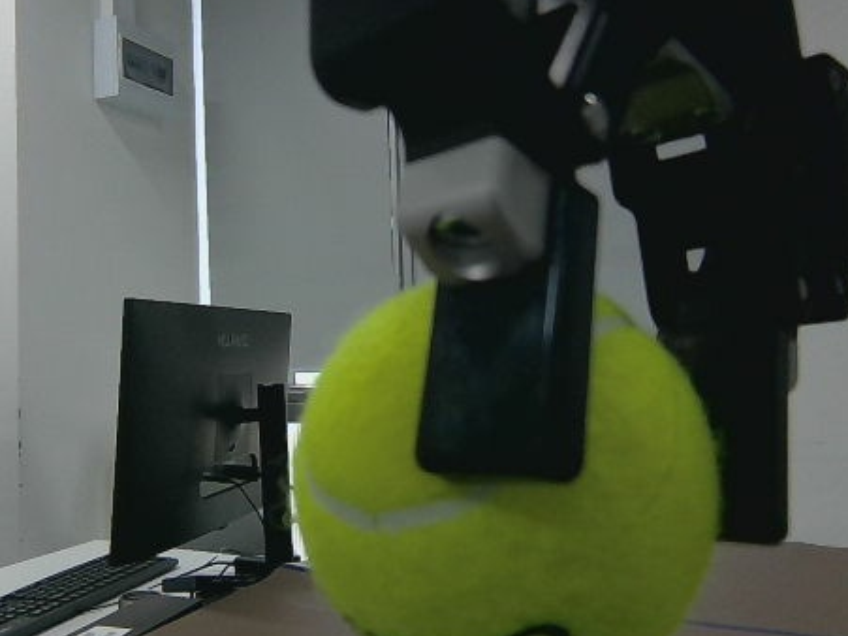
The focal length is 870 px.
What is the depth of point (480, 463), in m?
0.112
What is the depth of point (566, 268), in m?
0.113
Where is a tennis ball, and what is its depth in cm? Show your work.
Pixel: (516, 589)
Edge pixels: (295, 477), (717, 514)
Size in the image = sqrt((717 - 295)^2 + (514 - 477)^2) = 424 px
Real size: about 6.2 cm
Distance = focal length * real size / size in the image = 870 * 6.2 / 424 = 12.7 cm
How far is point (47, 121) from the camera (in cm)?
246.8
